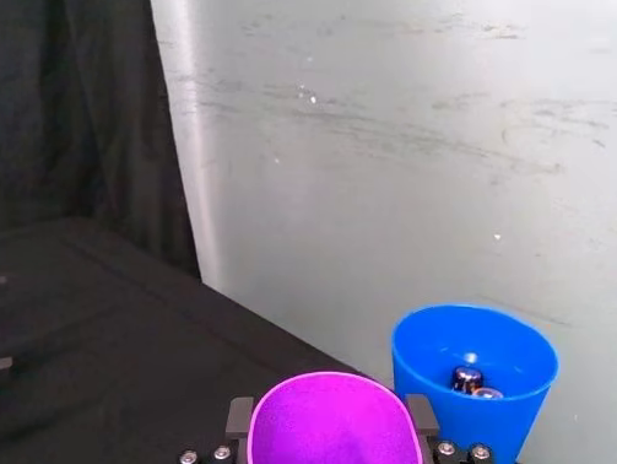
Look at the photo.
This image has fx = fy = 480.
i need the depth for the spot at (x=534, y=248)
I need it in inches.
Approximately 23.6 in.

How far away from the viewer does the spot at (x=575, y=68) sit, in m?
The depth is 0.518 m.

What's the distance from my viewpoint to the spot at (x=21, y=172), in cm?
About 77.8 cm from the camera.

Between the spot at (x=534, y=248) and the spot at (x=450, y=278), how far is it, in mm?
approx 129 mm

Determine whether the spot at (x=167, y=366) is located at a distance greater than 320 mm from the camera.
Yes.

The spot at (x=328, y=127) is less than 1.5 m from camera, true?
Yes.

